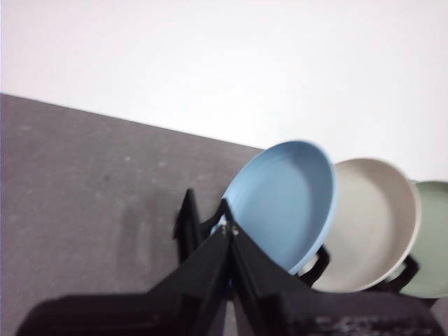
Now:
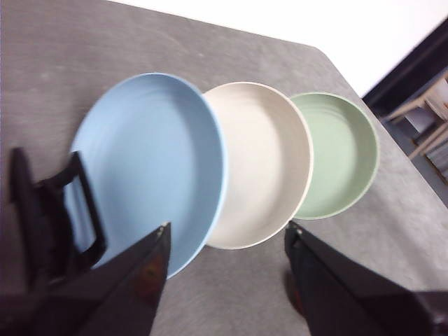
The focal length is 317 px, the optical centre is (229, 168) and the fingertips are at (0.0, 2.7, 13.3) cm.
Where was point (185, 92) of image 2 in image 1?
[309, 152]
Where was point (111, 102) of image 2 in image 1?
[249, 169]
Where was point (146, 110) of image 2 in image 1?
[275, 172]
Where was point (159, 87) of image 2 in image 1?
[287, 154]
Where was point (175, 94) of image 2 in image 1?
[299, 157]
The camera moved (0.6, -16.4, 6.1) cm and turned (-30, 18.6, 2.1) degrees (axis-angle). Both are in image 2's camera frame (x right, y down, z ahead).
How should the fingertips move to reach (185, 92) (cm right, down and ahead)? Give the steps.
Same point in image 1: (309, 152)
Lens distortion: small
With the camera's turn undone = (309, 152) rotated by (30, -18.6, -2.1) degrees = (203, -37)
Parallax in y = -37 - 92 = -129 px
Pixels from centre = -37 - 168 = -205 px
Depth = (focal length × move down - pixels from centre × move ahead) / parallax = (317 × (-16.4) - (-205) × 6.1) / (-129) = (-5198.8 - (-1250.5)) / (-129) = -3948.3 / (-129) = 30.6 cm
Right of the camera = (x - centre x) × depth / focal length = (185 - 229) × 30.6 / 317 = -4.2 cm
Down from the camera = (y - centre y) × depth / focal length = (92 - 168) × 30.6 / 317 = -7.3 cm
From the fingertips = (right, down, depth) - fingertips = (-4.2, -7.3, 30.6) - (0.0, 2.7, 13.3) = (-4.2, -10.0, 17.3) cm
If I closed now, would that point be between the fingertips? no
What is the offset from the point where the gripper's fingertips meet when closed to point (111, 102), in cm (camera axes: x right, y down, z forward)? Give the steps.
Same point in image 1: (249, 169)
Lens distortion: small
With the camera's turn undone = (249, 169) rotated by (30, -18.6, -2.1) degrees = (133, -18)
Parallax in y = -18 - 102 = -120 px
Pixels from centre = -18 - 168 = -186 px
Depth = (focal length × move down - pixels from centre × move ahead) / parallax = (317 × (-16.4) - (-186) × 6.1) / (-120) = (-5198.8 - (-1134.6)) / (-120) = -4064.2 / (-120) = 33.9 cm
Right of the camera = (x - centre x) × depth / focal length = (111 - 229) × 33.9 / 317 = -12.6 cm
Down from the camera = (y - centre y) × depth / focal length = (102 - 168) × 33.9 / 317 = -7.1 cm
From the fingertips = (right, down, depth) - fingertips = (-12.6, -7.1, 33.9) - (0.0, 2.7, 13.3) = (-12.6, -9.8, 20.6) cm
If I closed now, would that point be between the fingertips? no
